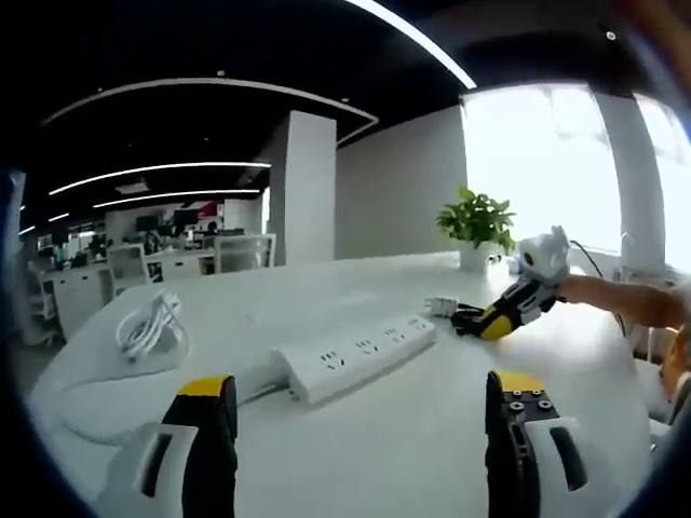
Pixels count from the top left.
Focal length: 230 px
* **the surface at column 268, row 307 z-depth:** 41 cm.
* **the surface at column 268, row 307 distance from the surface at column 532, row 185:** 227 cm.
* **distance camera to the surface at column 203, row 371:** 19 cm.
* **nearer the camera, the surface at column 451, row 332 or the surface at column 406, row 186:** The surface at column 451, row 332.
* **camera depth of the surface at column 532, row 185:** 152 cm.
